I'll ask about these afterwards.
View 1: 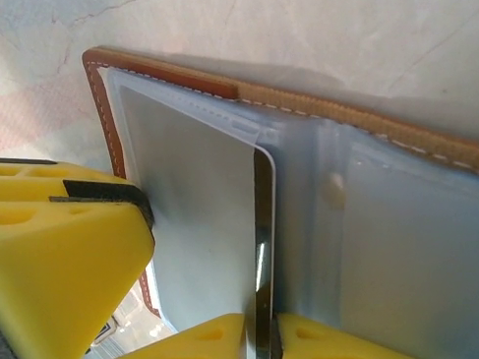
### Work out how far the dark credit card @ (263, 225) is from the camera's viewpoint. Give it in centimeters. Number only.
8.1

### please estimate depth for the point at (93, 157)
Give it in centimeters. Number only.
14.4

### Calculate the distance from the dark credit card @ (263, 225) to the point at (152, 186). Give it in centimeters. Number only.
4.5

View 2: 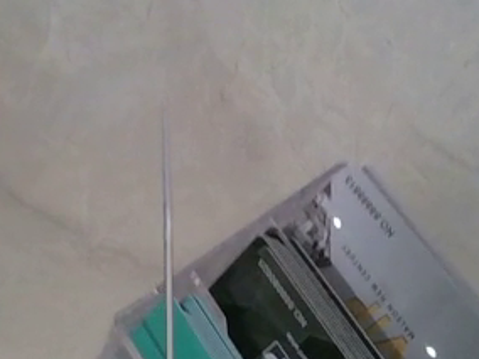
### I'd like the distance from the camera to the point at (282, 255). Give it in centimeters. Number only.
22.8

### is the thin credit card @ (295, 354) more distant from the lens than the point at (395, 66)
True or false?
False

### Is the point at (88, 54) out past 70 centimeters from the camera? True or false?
False

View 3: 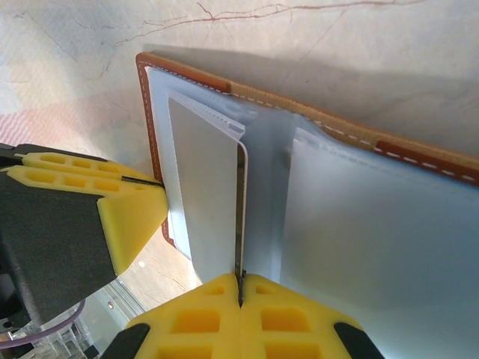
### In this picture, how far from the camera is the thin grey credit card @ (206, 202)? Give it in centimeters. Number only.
10.7

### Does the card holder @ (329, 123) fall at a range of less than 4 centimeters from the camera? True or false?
False

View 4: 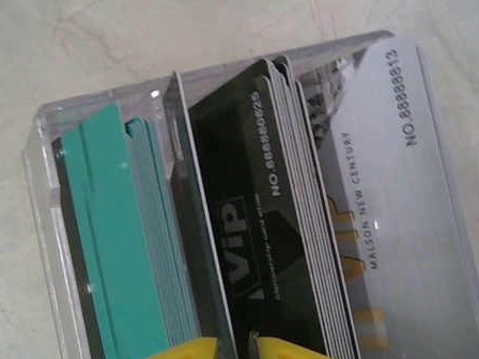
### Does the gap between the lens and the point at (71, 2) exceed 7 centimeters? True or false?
True

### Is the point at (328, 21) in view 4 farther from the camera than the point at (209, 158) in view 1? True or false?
True

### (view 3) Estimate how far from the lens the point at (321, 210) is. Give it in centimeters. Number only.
8.3

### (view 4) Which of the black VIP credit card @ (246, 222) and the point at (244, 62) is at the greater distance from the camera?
point at (244, 62)

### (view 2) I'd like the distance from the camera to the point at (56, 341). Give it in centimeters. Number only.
27.4

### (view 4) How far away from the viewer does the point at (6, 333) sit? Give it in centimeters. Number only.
14.8

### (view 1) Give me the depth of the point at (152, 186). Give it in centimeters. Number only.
11.3

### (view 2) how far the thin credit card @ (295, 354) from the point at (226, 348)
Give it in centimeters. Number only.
2.4

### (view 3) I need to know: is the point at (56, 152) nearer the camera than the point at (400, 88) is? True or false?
False

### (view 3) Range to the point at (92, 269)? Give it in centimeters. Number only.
11.6

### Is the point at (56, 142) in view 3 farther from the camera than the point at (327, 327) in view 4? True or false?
True

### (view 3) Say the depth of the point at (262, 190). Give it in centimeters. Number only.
9.2

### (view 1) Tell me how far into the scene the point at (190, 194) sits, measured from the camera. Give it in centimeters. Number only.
9.9

